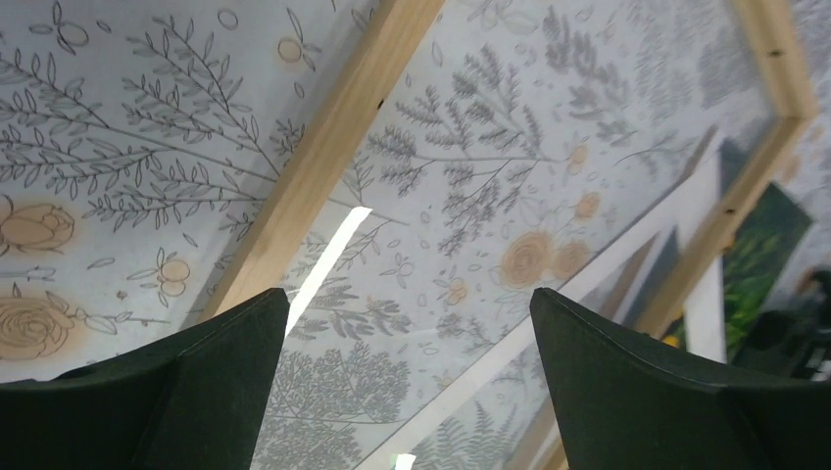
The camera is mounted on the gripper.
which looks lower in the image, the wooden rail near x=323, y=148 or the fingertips The fingertips
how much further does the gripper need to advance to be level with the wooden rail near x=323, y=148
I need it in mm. 51 mm
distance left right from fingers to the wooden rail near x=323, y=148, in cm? Left 3.4 cm
